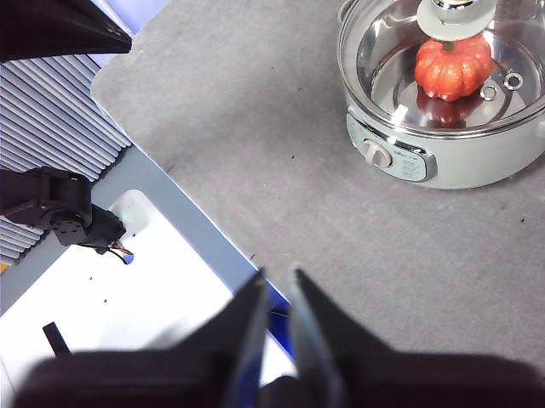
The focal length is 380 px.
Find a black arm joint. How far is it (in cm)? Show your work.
Location: (60, 213)
Edge pixels: (58, 239), (70, 172)
Size in the image = sqrt((70 - 58)^2 + (239 - 172)^2) = 68 px
Real size ≈ 8.8 cm
Distance from the camera = focal length * real size / size in the image = 380 * 8.8 / 68 = 49.2 cm
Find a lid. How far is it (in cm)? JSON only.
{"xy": [375, 51], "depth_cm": 48.9}
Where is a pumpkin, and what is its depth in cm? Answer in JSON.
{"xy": [451, 69], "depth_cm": 42.2}
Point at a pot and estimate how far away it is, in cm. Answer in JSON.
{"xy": [477, 166], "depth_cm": 39.9}
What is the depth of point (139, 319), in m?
0.540
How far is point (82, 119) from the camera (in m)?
1.495
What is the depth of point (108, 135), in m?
1.610
